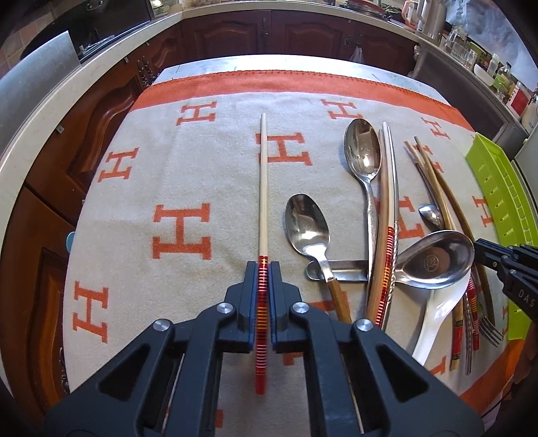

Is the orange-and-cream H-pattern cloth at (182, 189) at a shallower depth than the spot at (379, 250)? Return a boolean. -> False
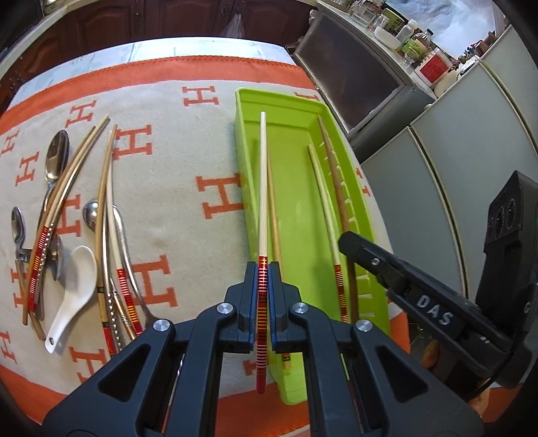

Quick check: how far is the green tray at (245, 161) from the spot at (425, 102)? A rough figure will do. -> 0.63 metres.
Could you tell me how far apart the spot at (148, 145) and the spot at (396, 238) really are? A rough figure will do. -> 0.67 metres.
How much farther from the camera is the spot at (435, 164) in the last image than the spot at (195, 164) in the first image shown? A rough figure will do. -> 0.23 metres.
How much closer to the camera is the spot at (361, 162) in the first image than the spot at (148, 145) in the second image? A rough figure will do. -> 0.03 metres.
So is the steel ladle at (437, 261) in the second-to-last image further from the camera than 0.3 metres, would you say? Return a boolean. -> False
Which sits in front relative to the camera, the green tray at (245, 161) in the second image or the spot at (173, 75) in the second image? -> The green tray at (245, 161) in the second image.
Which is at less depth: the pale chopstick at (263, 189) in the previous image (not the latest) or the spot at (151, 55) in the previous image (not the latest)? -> The pale chopstick at (263, 189) in the previous image (not the latest).
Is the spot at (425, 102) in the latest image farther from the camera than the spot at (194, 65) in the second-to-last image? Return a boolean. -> True
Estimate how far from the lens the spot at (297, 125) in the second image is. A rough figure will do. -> 0.25 metres.
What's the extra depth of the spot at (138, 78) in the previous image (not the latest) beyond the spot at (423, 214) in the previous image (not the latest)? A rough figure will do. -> 0.20 metres.
